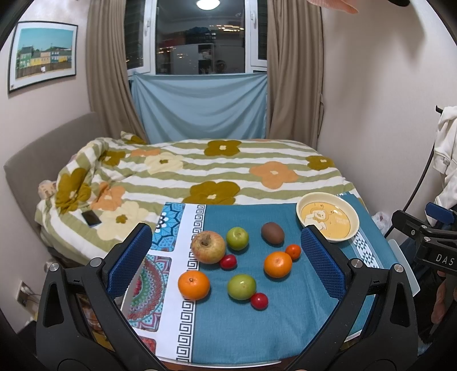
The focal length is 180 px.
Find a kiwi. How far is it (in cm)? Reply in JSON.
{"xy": [273, 233], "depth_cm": 38.5}
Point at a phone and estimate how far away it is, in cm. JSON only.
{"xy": [91, 218], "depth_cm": 66.1}
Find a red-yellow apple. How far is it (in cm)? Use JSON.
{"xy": [208, 247], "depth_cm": 32.4}
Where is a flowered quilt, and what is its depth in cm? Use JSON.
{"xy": [200, 168], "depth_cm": 109.0}
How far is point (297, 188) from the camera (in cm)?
90.1
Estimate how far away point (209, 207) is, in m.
0.52
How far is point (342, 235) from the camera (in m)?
0.38
